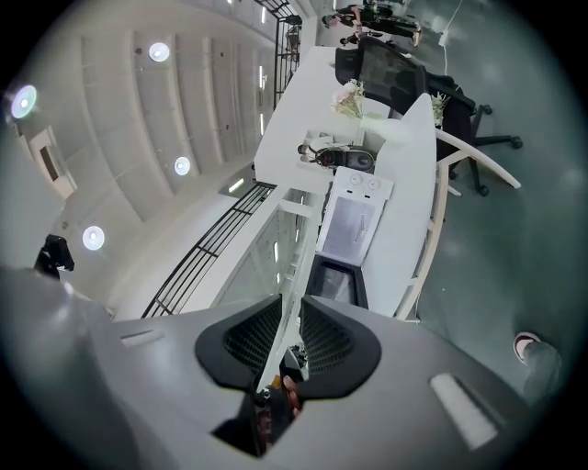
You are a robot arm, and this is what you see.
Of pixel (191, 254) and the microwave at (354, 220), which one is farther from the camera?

pixel (191, 254)

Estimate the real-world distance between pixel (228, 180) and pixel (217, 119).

2.44 meters

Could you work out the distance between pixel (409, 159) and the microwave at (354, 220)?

0.35 meters

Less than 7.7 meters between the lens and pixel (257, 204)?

yes

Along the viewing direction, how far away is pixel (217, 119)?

3.98 meters

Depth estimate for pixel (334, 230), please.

0.65 meters

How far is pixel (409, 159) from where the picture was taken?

0.42 meters

